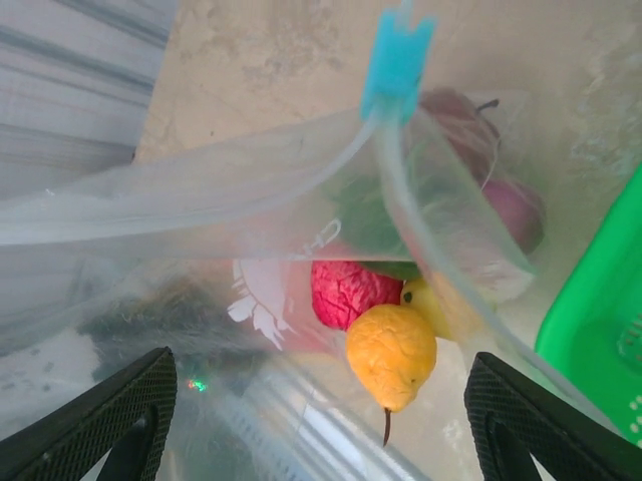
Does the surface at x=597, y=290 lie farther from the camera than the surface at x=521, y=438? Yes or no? Yes.
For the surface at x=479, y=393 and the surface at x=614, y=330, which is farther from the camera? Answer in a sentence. It would be the surface at x=614, y=330.
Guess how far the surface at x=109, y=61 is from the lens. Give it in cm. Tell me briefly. Estimated at 55.9 centimeters.
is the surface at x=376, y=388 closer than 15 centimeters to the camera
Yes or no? No.
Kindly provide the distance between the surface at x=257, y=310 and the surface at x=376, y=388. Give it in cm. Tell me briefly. Somewhere around 26.2 centimeters.
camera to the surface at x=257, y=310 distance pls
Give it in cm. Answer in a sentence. The depth is 46.0 centimeters.
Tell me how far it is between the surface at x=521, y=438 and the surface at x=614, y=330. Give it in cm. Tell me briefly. 26.5 centimeters
